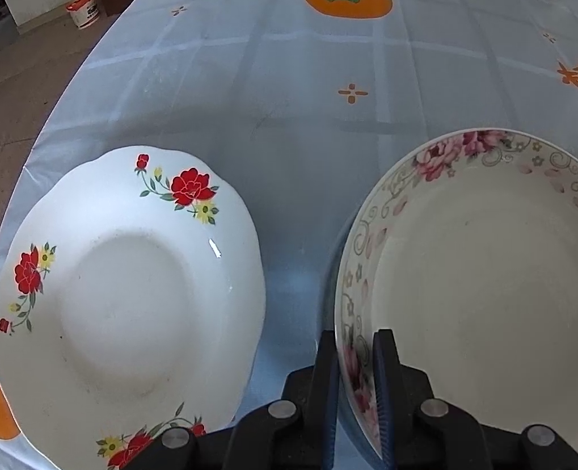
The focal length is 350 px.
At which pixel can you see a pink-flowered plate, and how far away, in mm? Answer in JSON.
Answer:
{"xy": [495, 292], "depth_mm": 142}

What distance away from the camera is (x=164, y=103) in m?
0.245

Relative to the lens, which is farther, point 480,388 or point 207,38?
point 207,38

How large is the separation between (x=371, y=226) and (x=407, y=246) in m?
0.024

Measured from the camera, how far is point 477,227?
14.9 centimetres

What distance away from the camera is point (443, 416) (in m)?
0.067

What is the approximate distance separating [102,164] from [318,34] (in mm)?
203

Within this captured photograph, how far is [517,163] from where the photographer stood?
0.144 metres

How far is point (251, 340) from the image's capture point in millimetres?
136

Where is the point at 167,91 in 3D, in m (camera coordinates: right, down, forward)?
(-0.101, -0.114, 0.251)

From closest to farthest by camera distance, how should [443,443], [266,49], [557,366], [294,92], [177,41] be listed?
[443,443] → [557,366] → [294,92] → [266,49] → [177,41]

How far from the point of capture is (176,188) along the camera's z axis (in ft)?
0.592

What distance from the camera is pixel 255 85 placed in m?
0.241

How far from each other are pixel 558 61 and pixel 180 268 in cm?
39.2

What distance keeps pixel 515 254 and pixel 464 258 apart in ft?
0.096

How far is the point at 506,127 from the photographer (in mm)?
208

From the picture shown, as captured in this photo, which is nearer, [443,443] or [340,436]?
[443,443]

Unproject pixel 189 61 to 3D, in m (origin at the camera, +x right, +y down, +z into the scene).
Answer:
(-0.091, -0.147, 0.266)
